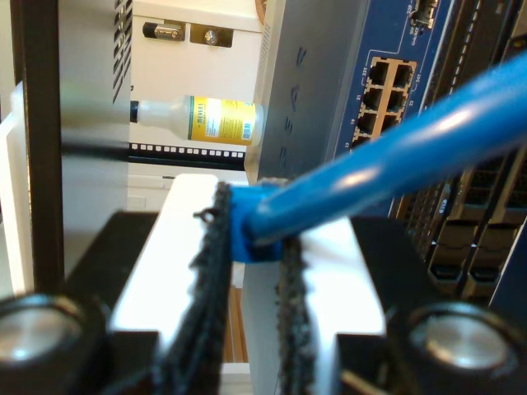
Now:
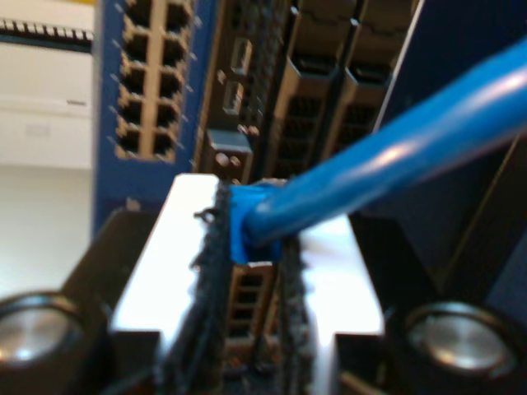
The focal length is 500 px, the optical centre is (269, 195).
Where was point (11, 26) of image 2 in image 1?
[150, 150]
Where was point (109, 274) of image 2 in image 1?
on the gripper
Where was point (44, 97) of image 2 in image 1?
[142, 175]
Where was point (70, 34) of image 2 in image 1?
[196, 155]
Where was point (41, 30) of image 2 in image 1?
[174, 153]
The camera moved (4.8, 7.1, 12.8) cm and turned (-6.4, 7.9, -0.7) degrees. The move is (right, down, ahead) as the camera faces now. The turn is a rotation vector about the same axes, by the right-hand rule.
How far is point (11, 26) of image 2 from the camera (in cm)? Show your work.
In image 1: (150, 150)
Lens distortion: small
Without the rotation = (150, 150) rotated by (6.4, -7.9, 0.7) degrees = (72, 87)
Disparity in x = 72 − 11 = 61 px
Pixels from centre = 72 − 269 = -197 px
Depth = (focal length × move right − pixels from centre × move ahead) ÷ disparity = (500 × 4.8 − (-197) × 12.8) ÷ 61 = (2400 − (-2521.6)) ÷ 61 = 4921.6 ÷ 61 = 80.7 cm
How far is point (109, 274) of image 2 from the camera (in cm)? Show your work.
In image 1: it moves with the camera, so can't triangulate
Estimated depth ≈ 7.2 cm
